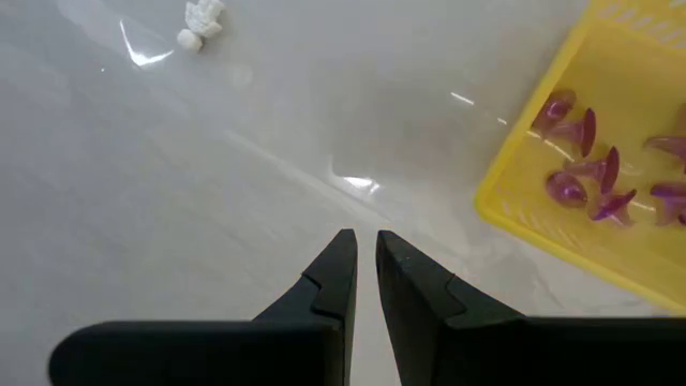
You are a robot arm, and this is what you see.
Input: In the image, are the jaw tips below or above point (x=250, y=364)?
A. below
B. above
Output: B.
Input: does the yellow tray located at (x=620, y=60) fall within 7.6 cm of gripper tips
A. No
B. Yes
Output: A.
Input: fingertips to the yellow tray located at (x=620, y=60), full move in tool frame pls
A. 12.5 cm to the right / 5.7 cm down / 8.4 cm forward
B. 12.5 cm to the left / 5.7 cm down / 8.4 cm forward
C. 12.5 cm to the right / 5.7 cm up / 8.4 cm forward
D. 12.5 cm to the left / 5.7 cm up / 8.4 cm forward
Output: C.
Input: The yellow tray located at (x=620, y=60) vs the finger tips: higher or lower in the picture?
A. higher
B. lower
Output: A.
